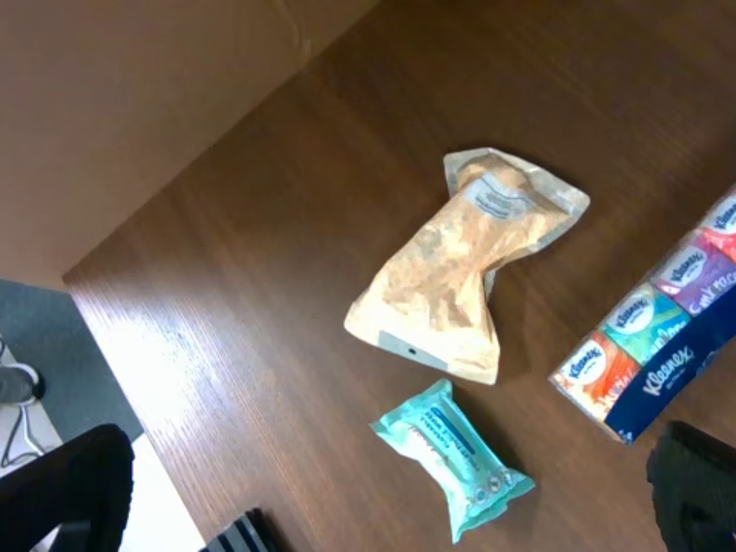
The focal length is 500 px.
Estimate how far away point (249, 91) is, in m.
0.55
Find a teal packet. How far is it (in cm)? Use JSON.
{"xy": [428, 430], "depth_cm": 40.8}
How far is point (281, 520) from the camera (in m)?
0.46
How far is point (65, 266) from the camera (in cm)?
56.4
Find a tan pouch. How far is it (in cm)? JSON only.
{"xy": [417, 315], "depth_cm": 44.8}
